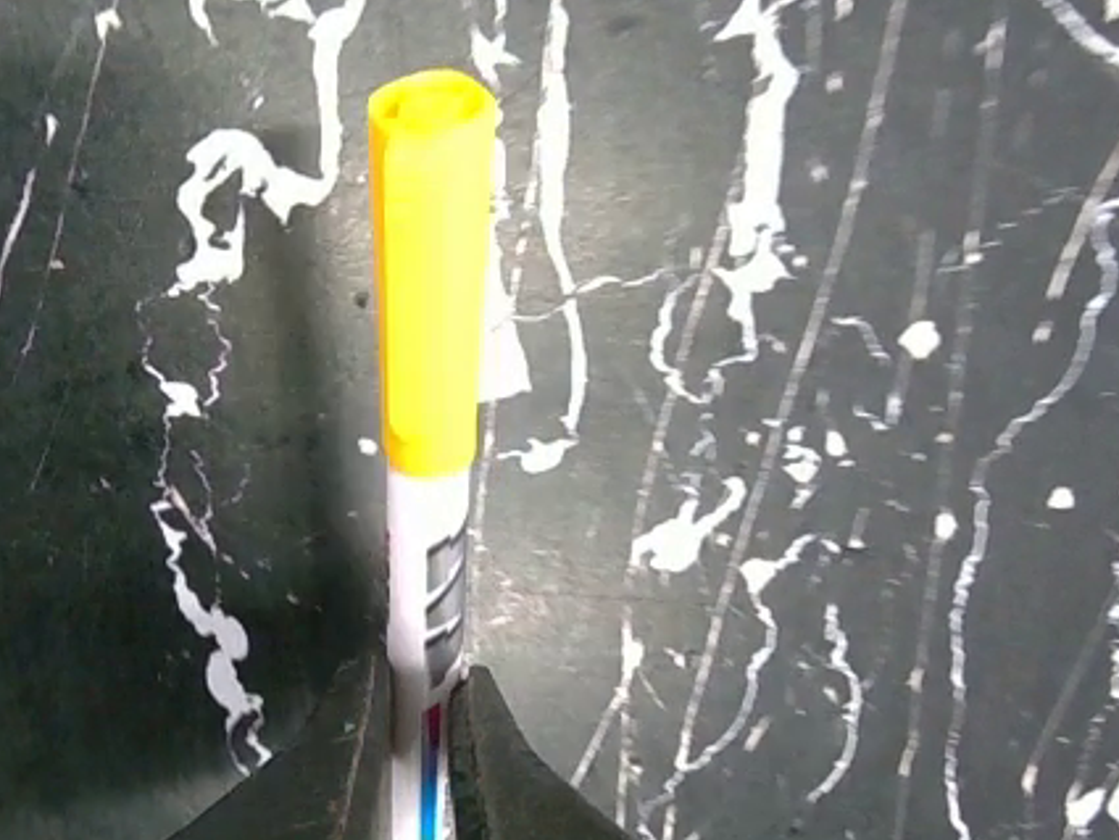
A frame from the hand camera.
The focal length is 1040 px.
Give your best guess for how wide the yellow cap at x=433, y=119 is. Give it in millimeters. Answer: 11 mm.
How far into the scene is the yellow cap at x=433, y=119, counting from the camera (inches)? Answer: 3.8 in.
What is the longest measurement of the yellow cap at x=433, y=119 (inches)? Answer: 1.6 in.
